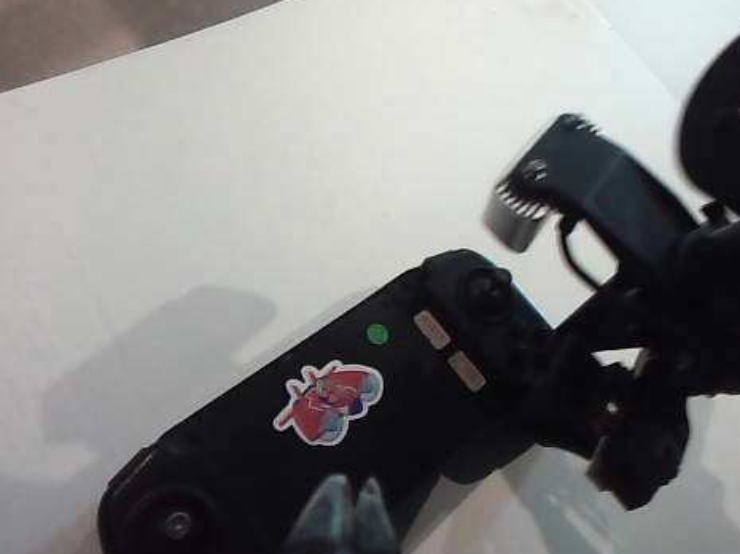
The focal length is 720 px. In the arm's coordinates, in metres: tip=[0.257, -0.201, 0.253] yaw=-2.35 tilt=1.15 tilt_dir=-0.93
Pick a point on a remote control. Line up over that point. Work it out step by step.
Remote control: at (266, 478)
Where the gripper would land: below the picture
Gap right in the picture ≈ 0.013 m
Gap up in the picture ≈ 0.061 m
Picture right, in the arm's axes = (cos(yaw), sin(yaw)) = (cos(-2.35), sin(-2.35)) = (-0.703, -0.711)
Picture up, in the arm's axes = (-sin(yaw), cos(yaw)) = (0.711, -0.703)
Move = gap right × picture right + gap up × picture up = 0.013 × (-0.703, -0.711) + 0.061 × (0.711, -0.703) = (0.034, -0.052) m
New position = tip + move = (0.257, -0.201) + (0.034, -0.052) = (0.291, -0.253) m
Length of the move = √(0.034² + (-0.052)²) = 0.062 m
Already lined up (within 0.02 m)? 0.062 ≥ 0.02, so no
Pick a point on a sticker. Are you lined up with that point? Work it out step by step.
Sticker: at (325, 400)
Where the gripper would land: below the picture
Gap right in the picture ≈ 0.034 m
Gap up in the picture ≈ 0.097 m
Picture right, in the arm's axes = (cos(yaw), sin(yaw)) = (cos(-2.35), sin(-2.35)) = (-0.703, -0.711)
Picture up, in the arm's axes = (-sin(yaw), cos(yaw)) = (0.711, -0.703)
Move = gap right × picture right + gap up × picture up = 0.034 × (-0.703, -0.711) + 0.097 × (0.711, -0.703) = (0.045, -0.092) m
New position = tip + move = (0.257, -0.201) + (0.045, -0.092) = (0.302, -0.293) m
Length of the move = √(0.045² + (-0.092)²) = 0.102 m
Lined up (within 0.02 m)? 0.102 ≥ 0.02, so no
